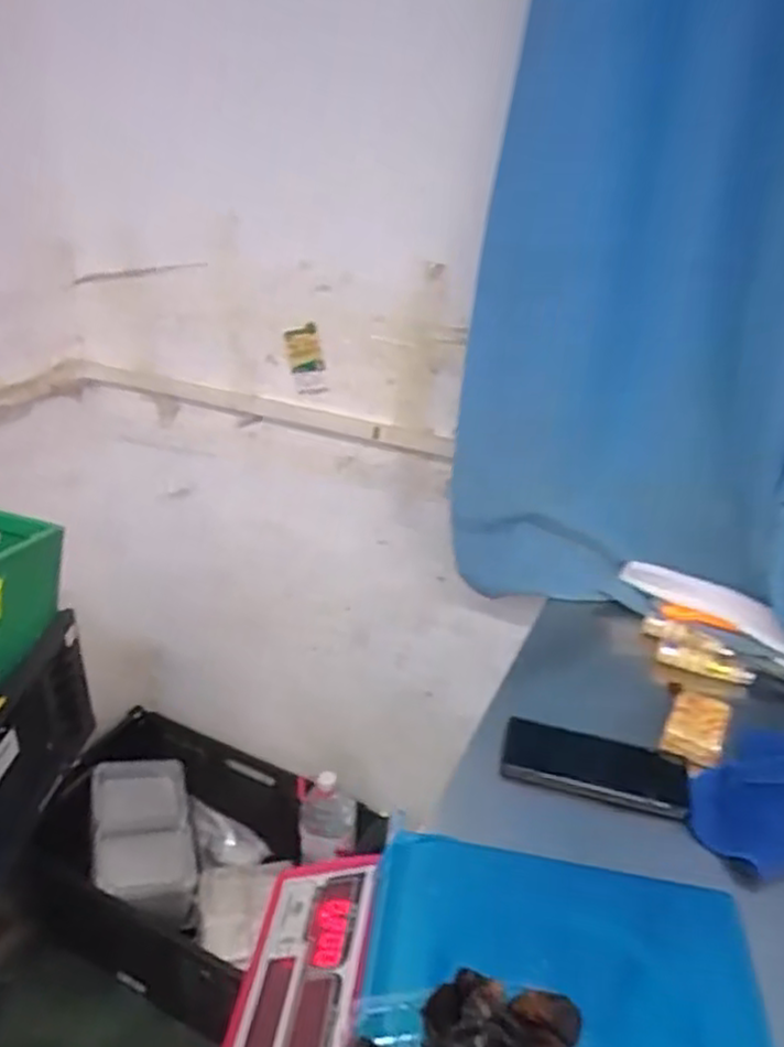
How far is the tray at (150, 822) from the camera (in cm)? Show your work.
Edge pixels: (143, 760), (143, 900)
Physical span parallel to the image plane ≈ 26.2 cm
Apparent span = 900 - 760 = 140 px
Focal length ≈ 780 px
Distance from the camera = focal length × physical span / apparent span = 780 × 26.2 / 140 = 146.0 cm
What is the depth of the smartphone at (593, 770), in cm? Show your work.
Edge pixels: (502, 745), (688, 791)
Physical span parallel to the image plane ≈ 18.0 cm
Apparent span = √((688 - 502)² + (791 - 745)²) = 192 px
Distance from the camera = focal length × physical span / apparent span = 780 × 18.0 / 192 = 73.1 cm
